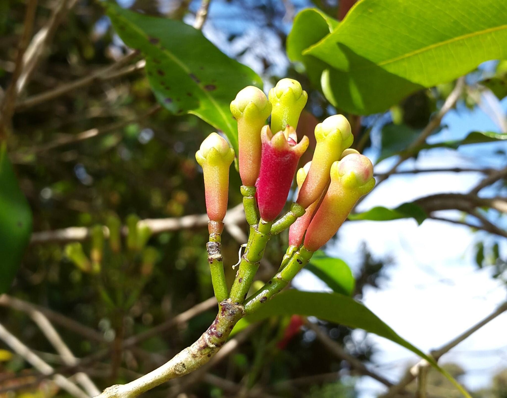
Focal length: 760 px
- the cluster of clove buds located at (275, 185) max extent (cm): 4
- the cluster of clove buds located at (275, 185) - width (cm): 3
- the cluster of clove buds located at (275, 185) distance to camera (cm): 12
